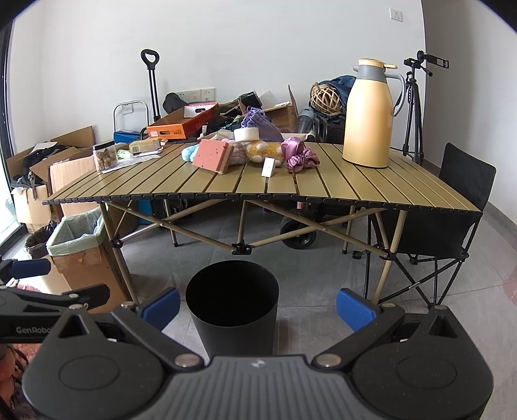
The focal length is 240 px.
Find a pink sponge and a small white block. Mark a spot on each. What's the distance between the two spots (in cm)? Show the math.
Pink sponge: pixel (212, 156), depth ≈ 52.7 cm
Small white block: pixel (268, 167), depth ≈ 51.7 cm
Gap across the image ≈ 13.3 cm
Depth gap = 52.7 − 51.7 = 1.0 cm
Straight-line distance = √(gap across the image² + depth gap²) = √(13.3² + 1.0²) = 13.3 cm
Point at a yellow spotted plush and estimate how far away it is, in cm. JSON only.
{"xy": [263, 151], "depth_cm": 55.4}
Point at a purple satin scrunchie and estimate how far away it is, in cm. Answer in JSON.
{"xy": [299, 156], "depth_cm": 52.4}
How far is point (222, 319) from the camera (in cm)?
70.1
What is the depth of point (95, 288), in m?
0.161
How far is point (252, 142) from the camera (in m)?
0.552
